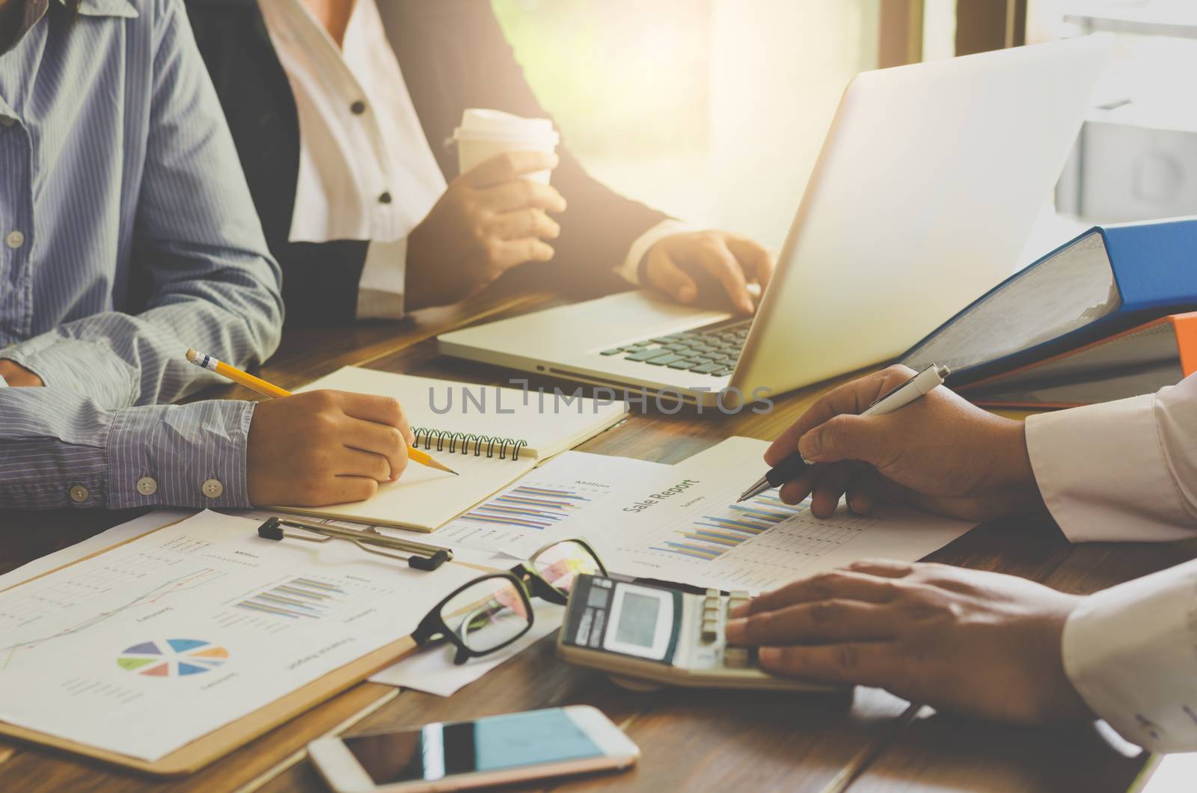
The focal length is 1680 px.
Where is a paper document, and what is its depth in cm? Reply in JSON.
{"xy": [748, 531], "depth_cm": 88.5}
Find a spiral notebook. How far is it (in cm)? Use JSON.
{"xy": [464, 444], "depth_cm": 99.5}
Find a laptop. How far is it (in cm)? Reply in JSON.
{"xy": [849, 236], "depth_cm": 100.2}
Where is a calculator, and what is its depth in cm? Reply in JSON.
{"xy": [662, 637], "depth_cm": 74.9}
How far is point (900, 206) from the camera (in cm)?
102.0
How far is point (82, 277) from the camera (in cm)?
121.6
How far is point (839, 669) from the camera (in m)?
0.729
